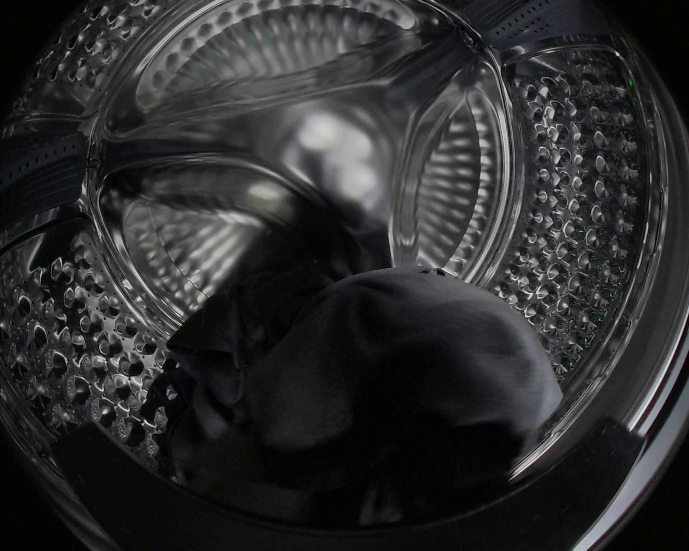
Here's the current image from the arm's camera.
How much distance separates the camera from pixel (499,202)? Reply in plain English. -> About 21.2 cm.
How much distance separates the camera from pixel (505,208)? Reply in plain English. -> About 21.0 cm.
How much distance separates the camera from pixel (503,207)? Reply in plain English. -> About 21.1 cm.
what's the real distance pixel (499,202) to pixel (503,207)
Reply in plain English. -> About 1.0 cm apart.
